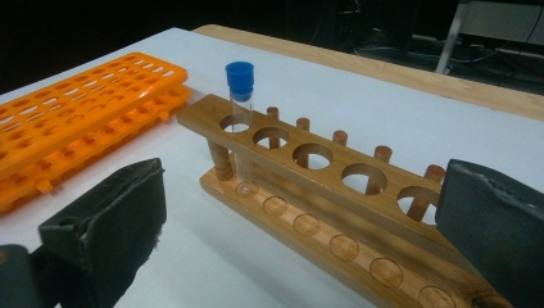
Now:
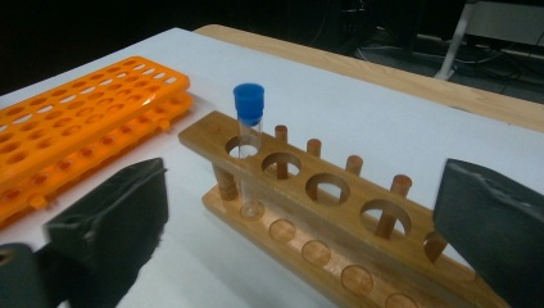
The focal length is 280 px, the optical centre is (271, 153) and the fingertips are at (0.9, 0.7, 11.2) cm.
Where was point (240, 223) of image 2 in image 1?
[236, 201]
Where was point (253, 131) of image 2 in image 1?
[245, 110]
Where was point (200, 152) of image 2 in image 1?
[196, 129]
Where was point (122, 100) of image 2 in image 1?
[122, 92]
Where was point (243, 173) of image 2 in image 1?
[236, 146]
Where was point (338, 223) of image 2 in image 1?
[321, 183]
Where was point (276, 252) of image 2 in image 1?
[269, 225]
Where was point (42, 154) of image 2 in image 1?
[47, 141]
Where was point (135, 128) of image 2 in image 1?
[135, 119]
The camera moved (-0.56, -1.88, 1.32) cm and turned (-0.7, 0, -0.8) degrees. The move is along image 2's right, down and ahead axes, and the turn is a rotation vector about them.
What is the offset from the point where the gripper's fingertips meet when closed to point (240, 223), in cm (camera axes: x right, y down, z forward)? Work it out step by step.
Same point in image 1: (236, 201)
Lens distortion: small
Corrected for the turn = (236, 201) rotated by (0.7, 0, 0.8) degrees = (235, 197)
Shift in y = 197 - 223 = -26 px
Pixels from centre = 197 - 153 = 44 px
Depth = (focal length * move down - pixels from centre * move ahead) / shift = (280 * (-1.88) - 44 * 1.32) / (-26) = (-526.4 - 58.08) / (-26) = -584.48 / (-26) = 22.5 cm
Right of the camera = (x - centre x) * depth / focal length = (240 - 271) * 22.5 / 280 = -2.5 cm
Down from the camera = (y - centre y) * depth / focal length = (223 - 153) * 22.5 / 280 = 5.6 cm
From the fingertips = (right, down, depth) - fingertips = (-2.5, 5.6, 22.5) - (0.9, 0.7, 11.2) = (-3.4, 4.9, 11.3) cm
If I closed now, would that point be between the fingertips? no
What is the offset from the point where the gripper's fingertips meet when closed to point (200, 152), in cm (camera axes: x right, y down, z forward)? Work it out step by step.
Same point in image 1: (196, 129)
Lens distortion: small
Corrected for the turn = (196, 129) rotated by (0.7, 0, 0.8) degrees = (196, 125)
Shift in y = 125 - 152 = -27 px
Pixels from centre = 125 - 153 = -28 px
Depth = (focal length * move down - pixels from centre * move ahead) / shift = (280 * (-1.88) - (-28) * 1.32) / (-27) = (-526.4 - (-36.96)) / (-27) = -489.44 / (-27) = 18.1 cm
Right of the camera = (x - centre x) * depth / focal length = (200 - 271) * 18.1 / 280 = -4.6 cm
Down from the camera = (y - centre y) * depth / focal length = (152 - 153) * 18.1 / 280 = -0.1 cm
From the fingertips = (right, down, depth) - fingertips = (-4.6, -0.1, 18.1) - (0.9, 0.7, 11.2) = (-5.5, -0.8, 6.9) cm
If I closed now, would that point be between the fingertips? no
